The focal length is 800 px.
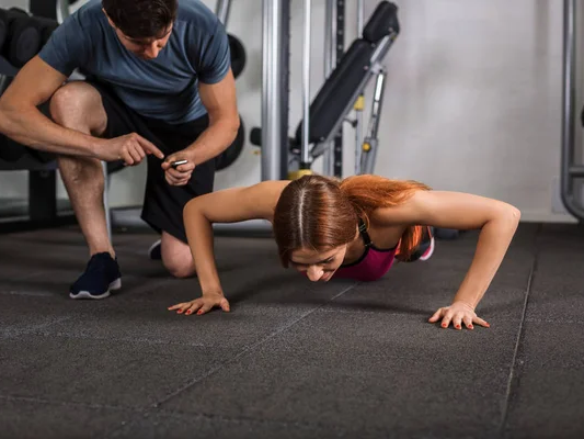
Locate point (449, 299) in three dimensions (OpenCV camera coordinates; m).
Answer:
(0.39, 0.20, 2.01)

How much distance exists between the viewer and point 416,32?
4343 millimetres

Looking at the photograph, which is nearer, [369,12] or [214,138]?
[214,138]

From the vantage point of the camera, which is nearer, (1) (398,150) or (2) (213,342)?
(2) (213,342)

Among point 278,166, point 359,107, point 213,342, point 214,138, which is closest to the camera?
point 213,342

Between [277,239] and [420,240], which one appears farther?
[420,240]

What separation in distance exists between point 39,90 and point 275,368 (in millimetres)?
1049

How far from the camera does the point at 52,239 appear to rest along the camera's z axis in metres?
3.43

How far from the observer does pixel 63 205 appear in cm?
446

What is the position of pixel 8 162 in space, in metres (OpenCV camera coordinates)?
(-1.05, -0.21, 2.94)

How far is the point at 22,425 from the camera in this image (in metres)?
1.01

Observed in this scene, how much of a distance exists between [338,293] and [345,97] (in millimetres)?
1658

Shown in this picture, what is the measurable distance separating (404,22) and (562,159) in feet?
3.68

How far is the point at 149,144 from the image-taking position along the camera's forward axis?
5.86 ft

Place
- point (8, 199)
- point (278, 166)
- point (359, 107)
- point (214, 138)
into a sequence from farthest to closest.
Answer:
point (8, 199) → point (359, 107) → point (278, 166) → point (214, 138)

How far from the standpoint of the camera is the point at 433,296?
6.71 feet

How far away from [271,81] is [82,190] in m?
1.10

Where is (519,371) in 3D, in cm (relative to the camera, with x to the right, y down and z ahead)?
(37, 24, 130)

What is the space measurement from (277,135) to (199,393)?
197 centimetres

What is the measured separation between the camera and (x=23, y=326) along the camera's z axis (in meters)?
1.65

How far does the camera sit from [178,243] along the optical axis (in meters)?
2.31

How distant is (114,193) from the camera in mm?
4687

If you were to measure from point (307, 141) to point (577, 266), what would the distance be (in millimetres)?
1179
